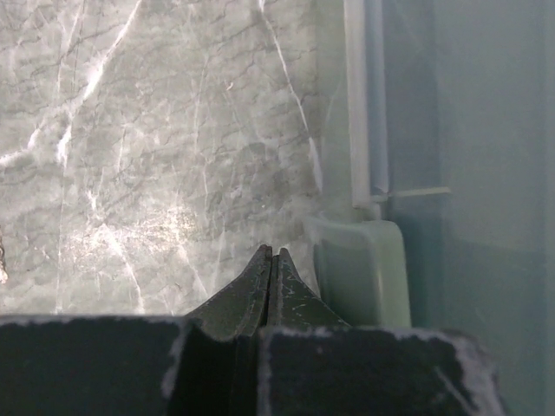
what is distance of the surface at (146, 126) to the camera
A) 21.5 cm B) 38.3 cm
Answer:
A)
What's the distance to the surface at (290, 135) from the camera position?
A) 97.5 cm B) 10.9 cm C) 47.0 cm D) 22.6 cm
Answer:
D)
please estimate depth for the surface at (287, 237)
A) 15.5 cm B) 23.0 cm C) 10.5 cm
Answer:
B)
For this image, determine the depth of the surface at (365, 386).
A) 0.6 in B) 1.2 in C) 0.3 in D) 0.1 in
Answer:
B)
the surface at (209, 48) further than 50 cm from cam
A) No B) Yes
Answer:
A)
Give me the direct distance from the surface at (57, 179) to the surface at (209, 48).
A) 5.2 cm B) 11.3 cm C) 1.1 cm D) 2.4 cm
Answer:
B)
